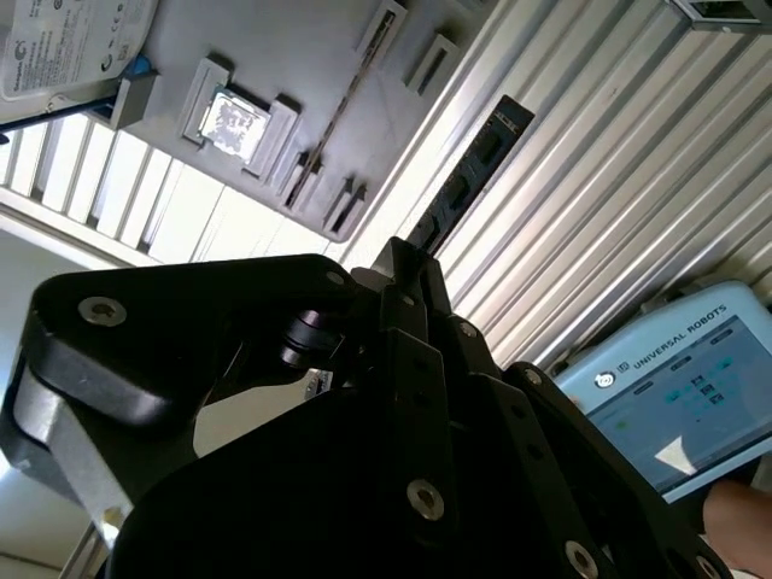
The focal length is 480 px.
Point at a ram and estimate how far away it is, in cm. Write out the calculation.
Position in the image: (469, 175)
Opposite edges: (422, 248), (519, 105)
Size in the image = sqrt((519 - 422)**2 + (248 - 105)**2) = 173 px
Actual size ~ 5.1 cm
Distance from the camera = focal length * actual size / size in the image = 480 * 5.1 / 173 = 14.2 cm
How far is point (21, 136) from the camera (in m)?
0.33
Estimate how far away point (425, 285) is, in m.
0.14
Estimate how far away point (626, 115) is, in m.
0.32
